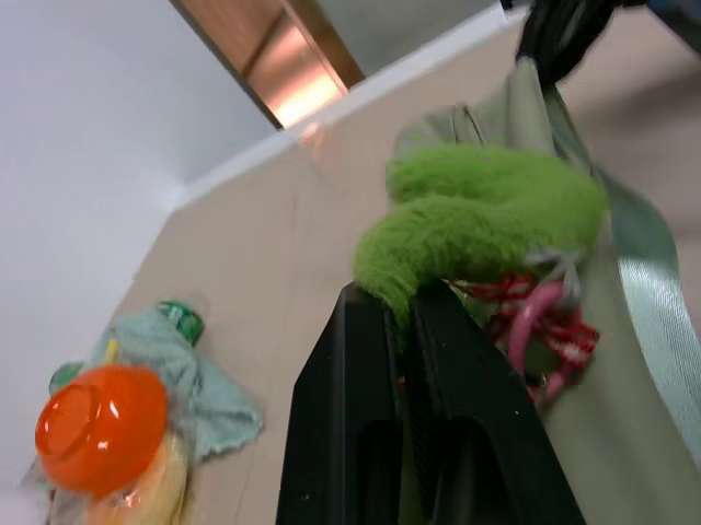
How far from the camera would you say the point at (193, 487) is?
34.5 cm
Please determine how far apart the point at (445, 251) and the point at (193, 487) are.
35.3 cm
farther from camera: the point at (262, 500) than the point at (445, 251)? Yes or no?
yes
The point at (324, 132): less than 100 cm from camera? Yes or no?
yes
what is distance between the point at (474, 30) and the point at (262, 500)
61.8 cm
Tell me the depth offset from the point at (460, 223) to the point at (474, 30).
51.2 cm
What's the distance between the point at (434, 178) and the point at (324, 132)?
58.4 cm
How far is the point at (434, 178) from me, looking through this camera?
10.3 cm
